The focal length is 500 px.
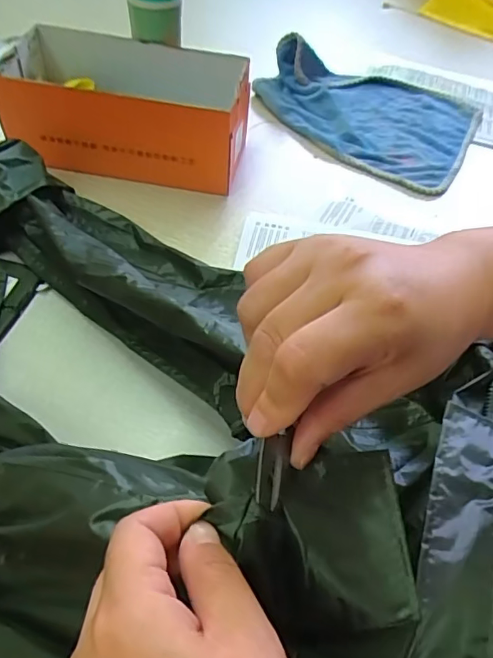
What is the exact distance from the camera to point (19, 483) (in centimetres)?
27.3

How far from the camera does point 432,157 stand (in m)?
0.81

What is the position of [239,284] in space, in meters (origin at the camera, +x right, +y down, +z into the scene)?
(-0.009, -0.048, 0.570)

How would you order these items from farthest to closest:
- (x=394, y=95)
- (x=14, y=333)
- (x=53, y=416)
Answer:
(x=394, y=95) > (x=14, y=333) > (x=53, y=416)

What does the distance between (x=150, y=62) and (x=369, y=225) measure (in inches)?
14.54

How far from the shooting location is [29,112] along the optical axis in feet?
2.09

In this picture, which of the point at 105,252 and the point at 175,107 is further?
the point at 175,107

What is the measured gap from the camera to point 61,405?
1.552 ft

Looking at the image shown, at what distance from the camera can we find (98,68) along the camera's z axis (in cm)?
73.3

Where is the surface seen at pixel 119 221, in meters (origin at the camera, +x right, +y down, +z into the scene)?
(-0.154, -0.128, 0.617)

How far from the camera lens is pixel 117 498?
24.2 cm

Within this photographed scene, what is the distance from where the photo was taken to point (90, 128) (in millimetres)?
643

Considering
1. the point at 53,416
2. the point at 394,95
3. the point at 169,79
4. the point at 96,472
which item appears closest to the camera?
the point at 96,472

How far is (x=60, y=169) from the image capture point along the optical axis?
0.69 metres

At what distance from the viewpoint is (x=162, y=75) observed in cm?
72.7

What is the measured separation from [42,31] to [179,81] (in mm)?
185

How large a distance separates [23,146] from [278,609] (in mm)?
569

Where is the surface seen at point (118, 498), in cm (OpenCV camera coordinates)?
(-6.4, 8.5, 24.2)

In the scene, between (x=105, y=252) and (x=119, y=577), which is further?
(x=105, y=252)

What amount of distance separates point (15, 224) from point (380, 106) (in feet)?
2.09

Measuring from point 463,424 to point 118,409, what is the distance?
0.999 ft

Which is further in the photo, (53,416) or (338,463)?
(53,416)

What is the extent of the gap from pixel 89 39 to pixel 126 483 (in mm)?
655
